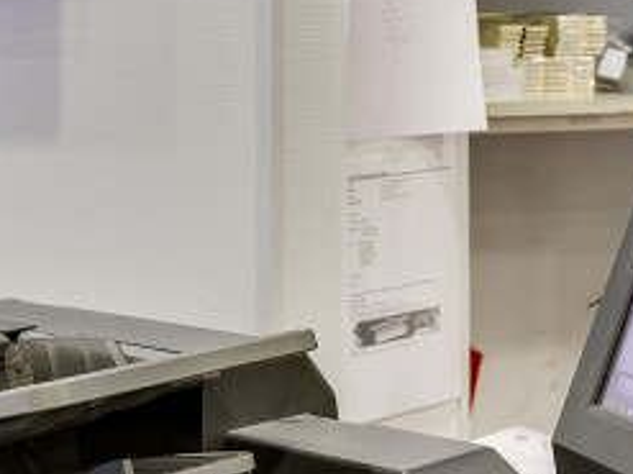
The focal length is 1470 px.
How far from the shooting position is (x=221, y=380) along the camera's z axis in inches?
41.2

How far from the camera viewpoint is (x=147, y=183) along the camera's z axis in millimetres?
1522

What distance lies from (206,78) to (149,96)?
84 millimetres

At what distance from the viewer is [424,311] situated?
5.31 feet

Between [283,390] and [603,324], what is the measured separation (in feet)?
1.42

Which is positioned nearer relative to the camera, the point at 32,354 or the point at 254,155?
the point at 32,354

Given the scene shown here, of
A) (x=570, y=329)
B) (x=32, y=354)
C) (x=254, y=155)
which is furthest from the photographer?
(x=570, y=329)

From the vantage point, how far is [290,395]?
43.7 inches

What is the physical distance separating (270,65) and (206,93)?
89 mm

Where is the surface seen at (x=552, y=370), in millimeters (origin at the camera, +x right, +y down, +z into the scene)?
(454, 256, 2811)

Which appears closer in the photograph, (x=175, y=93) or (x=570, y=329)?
(x=175, y=93)

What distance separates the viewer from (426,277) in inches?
63.8

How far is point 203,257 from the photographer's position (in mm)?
1472

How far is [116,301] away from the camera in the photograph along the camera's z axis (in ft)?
5.15

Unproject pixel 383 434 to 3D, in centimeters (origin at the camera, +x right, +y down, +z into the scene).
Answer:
(5, 14, 104)

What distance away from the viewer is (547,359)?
2806mm

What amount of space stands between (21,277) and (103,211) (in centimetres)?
18

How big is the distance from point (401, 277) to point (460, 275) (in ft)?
0.39

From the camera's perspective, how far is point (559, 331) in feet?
9.20

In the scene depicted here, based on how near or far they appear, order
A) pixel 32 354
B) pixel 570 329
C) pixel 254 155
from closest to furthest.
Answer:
pixel 32 354 → pixel 254 155 → pixel 570 329

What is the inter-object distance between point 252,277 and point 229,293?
0.12 ft

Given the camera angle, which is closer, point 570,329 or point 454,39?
point 454,39

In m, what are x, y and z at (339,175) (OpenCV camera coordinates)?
(0.02, -0.06, 1.48)
